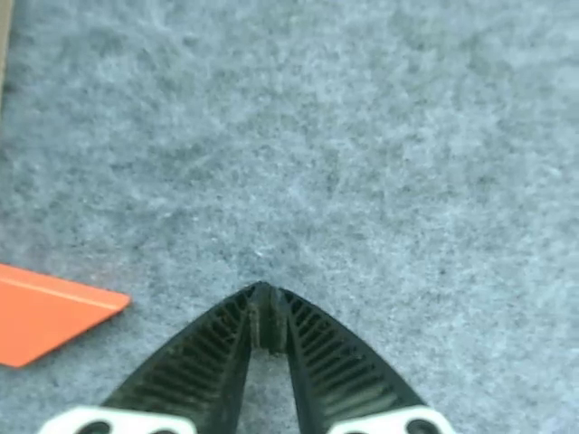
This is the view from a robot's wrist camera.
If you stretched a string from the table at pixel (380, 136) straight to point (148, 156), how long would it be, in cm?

6.2 centimeters

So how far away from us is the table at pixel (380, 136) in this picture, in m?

0.109 meters

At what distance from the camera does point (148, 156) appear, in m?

0.109 meters

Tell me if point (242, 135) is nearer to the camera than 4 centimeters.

no

